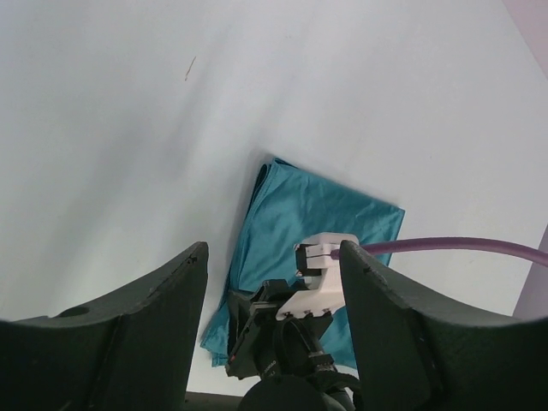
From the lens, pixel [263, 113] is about 362 mm away.
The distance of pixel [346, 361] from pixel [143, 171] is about 385 mm.
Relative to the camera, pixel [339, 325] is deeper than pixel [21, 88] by 208 mm.
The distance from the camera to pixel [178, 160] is 326 mm.
